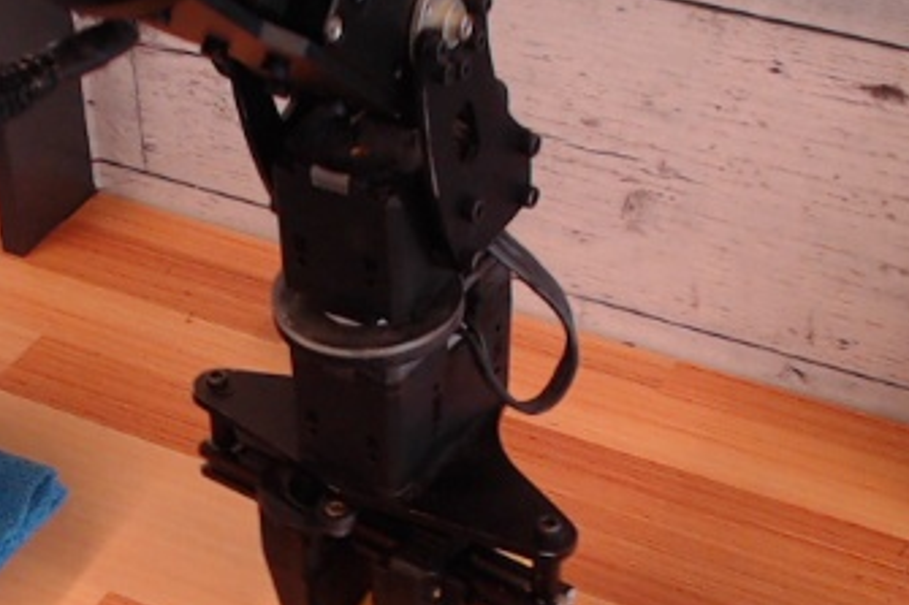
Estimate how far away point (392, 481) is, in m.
0.355
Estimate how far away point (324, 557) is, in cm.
40.0
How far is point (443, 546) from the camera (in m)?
0.367
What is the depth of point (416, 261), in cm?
32.1
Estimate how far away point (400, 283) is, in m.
0.319
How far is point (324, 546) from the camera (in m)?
0.398
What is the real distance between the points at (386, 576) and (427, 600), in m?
0.011
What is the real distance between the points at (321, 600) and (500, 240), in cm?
11.3
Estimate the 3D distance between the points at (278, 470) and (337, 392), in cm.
4.7
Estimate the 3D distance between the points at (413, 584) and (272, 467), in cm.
4.8
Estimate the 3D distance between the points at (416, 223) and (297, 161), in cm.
2.6
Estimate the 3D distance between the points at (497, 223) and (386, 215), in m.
0.031
